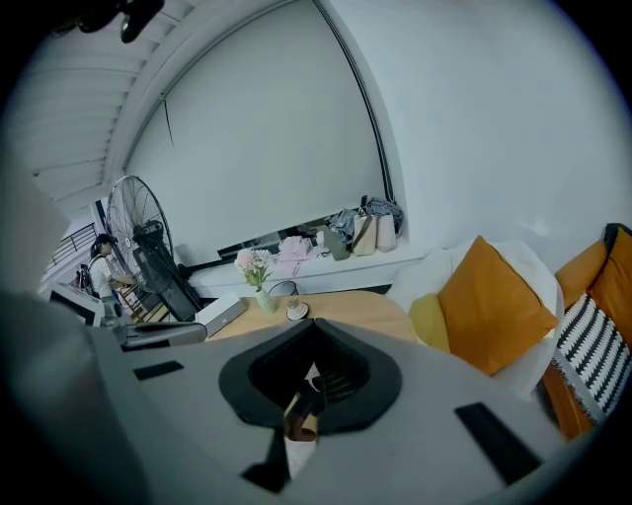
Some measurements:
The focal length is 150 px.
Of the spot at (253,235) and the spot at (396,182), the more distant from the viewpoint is the spot at (253,235).
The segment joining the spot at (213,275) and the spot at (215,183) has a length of 96.1 cm.
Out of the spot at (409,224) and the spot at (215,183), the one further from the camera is the spot at (215,183).
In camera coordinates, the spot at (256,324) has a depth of 57.4 cm.
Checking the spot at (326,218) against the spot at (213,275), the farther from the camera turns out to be the spot at (213,275).
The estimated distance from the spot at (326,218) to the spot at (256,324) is 84.8 cm.
